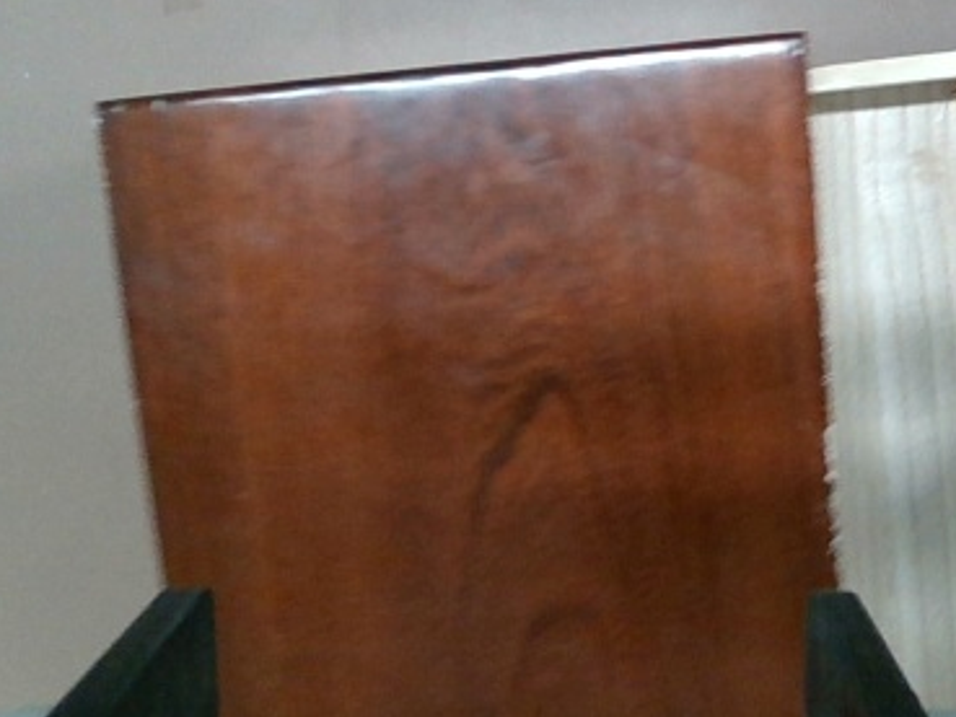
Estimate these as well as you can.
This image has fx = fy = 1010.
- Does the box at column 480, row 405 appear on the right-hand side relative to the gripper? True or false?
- false
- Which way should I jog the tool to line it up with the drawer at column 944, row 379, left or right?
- right
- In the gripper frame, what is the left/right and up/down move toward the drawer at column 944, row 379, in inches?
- 6.8 in to the right; 1.0 in down
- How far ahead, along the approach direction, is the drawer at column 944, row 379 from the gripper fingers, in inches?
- roughly 11.0 in
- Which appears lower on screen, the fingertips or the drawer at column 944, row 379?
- the fingertips
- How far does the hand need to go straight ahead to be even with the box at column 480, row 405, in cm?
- roughly 20.2 cm
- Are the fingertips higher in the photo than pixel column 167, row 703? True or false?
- true
